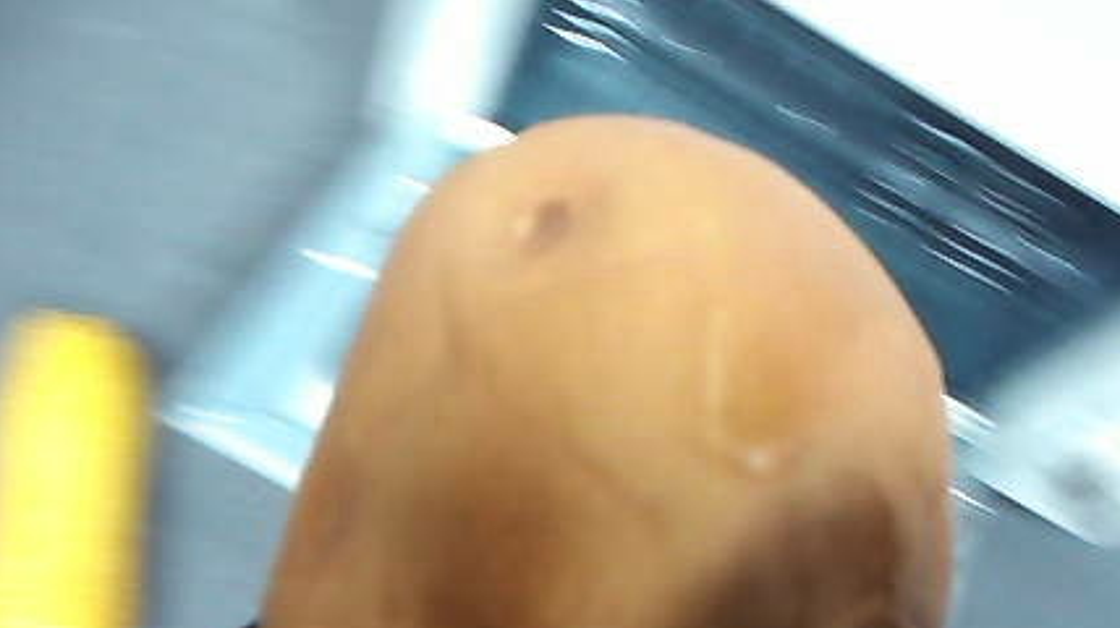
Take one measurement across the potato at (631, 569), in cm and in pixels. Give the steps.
Real span ≈ 5.3 cm
Endpoints: (276, 569), (951, 569)
Span in pixels = 951 - 276 = 675 px
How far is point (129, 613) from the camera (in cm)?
41.6
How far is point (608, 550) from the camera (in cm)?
7.9
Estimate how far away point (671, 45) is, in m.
0.55
